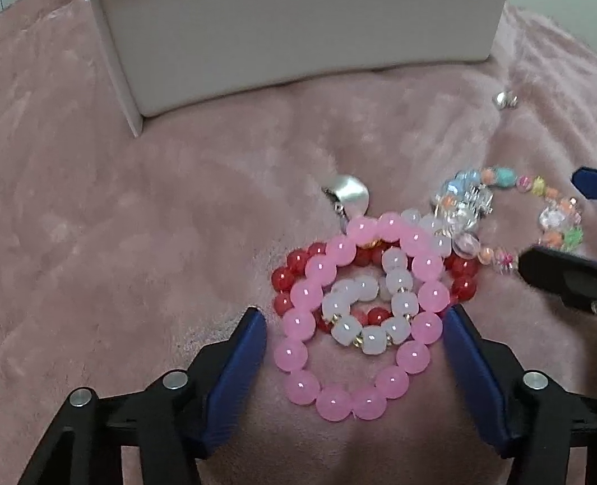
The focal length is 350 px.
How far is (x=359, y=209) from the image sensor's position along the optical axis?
0.490 ft

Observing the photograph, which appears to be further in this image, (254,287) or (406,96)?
(406,96)

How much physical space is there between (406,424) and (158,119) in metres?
0.214

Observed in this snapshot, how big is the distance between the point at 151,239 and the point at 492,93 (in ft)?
0.781

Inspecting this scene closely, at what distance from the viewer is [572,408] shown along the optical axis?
2.11 inches

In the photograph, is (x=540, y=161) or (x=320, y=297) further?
(x=540, y=161)

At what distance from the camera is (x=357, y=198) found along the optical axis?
0.151 metres

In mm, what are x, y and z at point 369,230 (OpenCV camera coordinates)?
(29, -5, 138)

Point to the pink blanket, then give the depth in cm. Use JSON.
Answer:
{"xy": [66, 231], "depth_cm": 14.5}

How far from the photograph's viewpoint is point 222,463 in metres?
0.093

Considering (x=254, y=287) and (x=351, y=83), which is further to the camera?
(x=351, y=83)

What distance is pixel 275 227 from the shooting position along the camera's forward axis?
0.475 feet

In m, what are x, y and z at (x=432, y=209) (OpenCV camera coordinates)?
(0.060, -0.015, 0.147)

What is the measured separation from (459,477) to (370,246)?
3.72 inches

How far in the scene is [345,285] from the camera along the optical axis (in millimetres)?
129

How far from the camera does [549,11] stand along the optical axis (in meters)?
0.693

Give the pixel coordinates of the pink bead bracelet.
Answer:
(362,316)

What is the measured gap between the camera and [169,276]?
0.429 feet

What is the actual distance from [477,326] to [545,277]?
3.4cm
